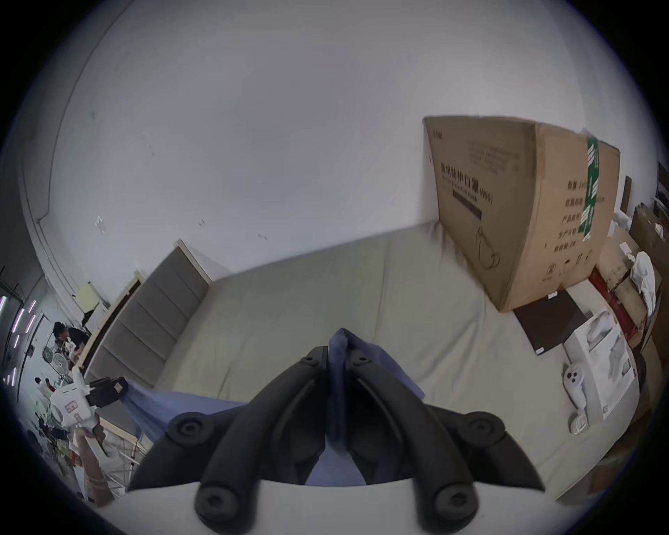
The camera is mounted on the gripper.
Pixel 271,287 is further than pixel 486,169 by how much?
A: 109.9cm
B: 54.6cm
Answer: B: 54.6cm
What's the z-distance of pixel 362,113 from the camera?
A: 29.2cm
B: 63.8cm
Answer: B: 63.8cm
Guess how far pixel 451,182 is from the lens.
A: 131.2cm
B: 62.4cm
Answer: B: 62.4cm
